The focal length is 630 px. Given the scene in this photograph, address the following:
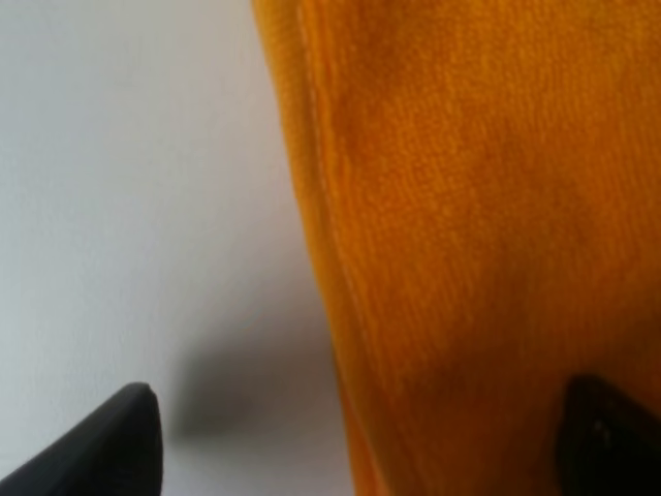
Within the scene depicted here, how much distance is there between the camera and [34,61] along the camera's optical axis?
0.13m

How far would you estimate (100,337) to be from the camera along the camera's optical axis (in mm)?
134

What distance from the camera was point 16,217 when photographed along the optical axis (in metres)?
0.13

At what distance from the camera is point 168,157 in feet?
0.43

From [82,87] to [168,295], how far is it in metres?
0.05

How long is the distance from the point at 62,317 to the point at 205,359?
0.03 meters

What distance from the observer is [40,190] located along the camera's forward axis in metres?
0.13

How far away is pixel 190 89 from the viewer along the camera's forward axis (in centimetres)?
13.2

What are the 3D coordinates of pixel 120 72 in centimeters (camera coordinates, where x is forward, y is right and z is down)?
(13.1, -4.3, -3.6)

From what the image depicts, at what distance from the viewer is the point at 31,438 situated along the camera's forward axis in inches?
5.29

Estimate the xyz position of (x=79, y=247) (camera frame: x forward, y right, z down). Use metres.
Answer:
(0.133, -0.052, 0.000)

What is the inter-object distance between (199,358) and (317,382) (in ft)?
0.09

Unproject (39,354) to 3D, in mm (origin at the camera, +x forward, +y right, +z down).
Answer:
(133, -61, 23)

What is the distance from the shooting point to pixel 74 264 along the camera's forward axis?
0.13 m

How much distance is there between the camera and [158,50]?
0.430ft

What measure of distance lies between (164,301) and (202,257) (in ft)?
0.04

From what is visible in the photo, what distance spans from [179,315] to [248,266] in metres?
0.02
